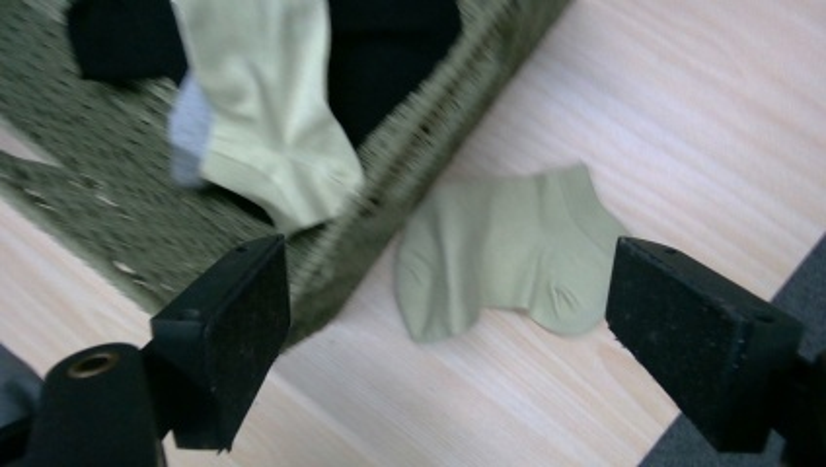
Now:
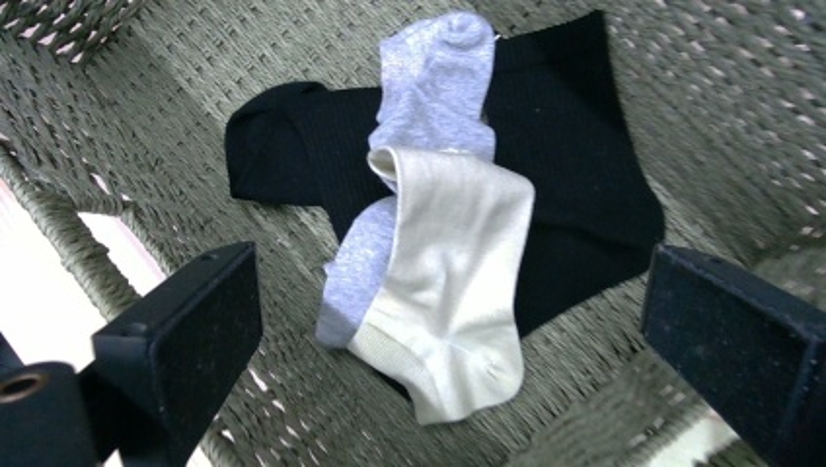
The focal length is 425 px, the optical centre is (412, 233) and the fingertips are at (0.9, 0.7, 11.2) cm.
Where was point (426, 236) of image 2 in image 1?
[222, 43]
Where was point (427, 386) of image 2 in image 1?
[278, 199]
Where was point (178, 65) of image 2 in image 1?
out of view
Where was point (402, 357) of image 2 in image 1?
[248, 175]
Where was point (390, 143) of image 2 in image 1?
out of view
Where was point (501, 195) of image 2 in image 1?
[288, 1]
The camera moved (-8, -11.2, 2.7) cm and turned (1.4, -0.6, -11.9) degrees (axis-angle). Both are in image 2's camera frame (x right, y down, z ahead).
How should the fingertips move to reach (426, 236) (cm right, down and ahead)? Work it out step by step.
In image 1: (222, 43)
Lens distortion: small
Without the rotation = (222, 43) rotated by (-1.4, 0.6, 11.9) degrees = (271, 22)
Disparity in y = 22 - 236 = -214 px
Pixels from centre = 22 - 233 = -211 px
Depth = (focal length * move down - pixels from centre * move ahead) / disparity = (425 * (-11.2) - (-211) * 2.7) / (-214) = (-4760 - (-569.7)) / (-214) = -4190.3 / (-214) = 19.6 cm
Right of the camera = (x - centre x) * depth / focal length = (426 - 412) * 19.6 / 425 = 0.6 cm
Down from the camera = (y - centre y) * depth / focal length = (236 - 233) * 19.6 / 425 = 0.1 cm
From the fingertips = (right, down, depth) - fingertips = (0.6, 0.1, 19.6) - (0.9, 0.7, 11.2) = (-0.3, -0.6, 8.4) cm
If I closed now, would that point be between the fingertips? no
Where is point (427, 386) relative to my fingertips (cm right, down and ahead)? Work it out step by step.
In image 1: (278, 199)
Lens distortion: small
Without the rotation = (278, 199) rotated by (-1.4, 0.6, 11.9) degrees = (292, 183)
Disparity in y = 183 - 386 = -203 px
Pixels from centre = 183 - 233 = -50 px
Depth = (focal length * move down - pixels from centre * move ahead) / disparity = (425 * (-11.2) - (-50) * 2.7) / (-203) = (-4760 - (-135)) / (-203) = -4625 / (-203) = 22.8 cm
Right of the camera = (x - centre x) * depth / focal length = (427 - 412) * 22.8 / 425 = 0.8 cm
Down from the camera = (y - centre y) * depth / focal length = (386 - 233) * 22.8 / 425 = 8.2 cm
From the fingertips = (right, down, depth) - fingertips = (0.8, 8.2, 22.8) - (0.9, 0.7, 11.2) = (-0.1, 7.5, 11.6) cm
If I closed now, would that point be between the fingertips? no
